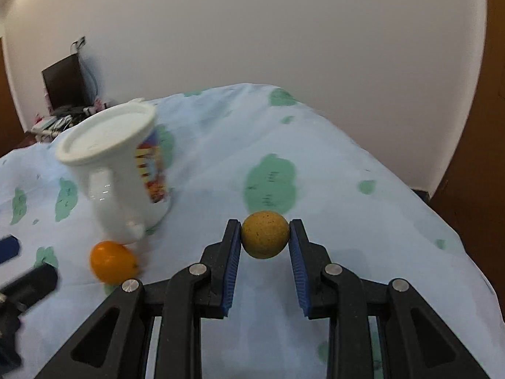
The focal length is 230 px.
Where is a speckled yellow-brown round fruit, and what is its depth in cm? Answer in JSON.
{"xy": [265, 235], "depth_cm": 10.9}
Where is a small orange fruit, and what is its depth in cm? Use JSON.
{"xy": [113, 261], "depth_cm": 13.5}
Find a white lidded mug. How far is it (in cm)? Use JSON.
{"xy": [124, 172], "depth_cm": 15.2}
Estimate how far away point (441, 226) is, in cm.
13.4
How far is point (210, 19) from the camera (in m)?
0.927
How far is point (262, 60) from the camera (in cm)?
100.8
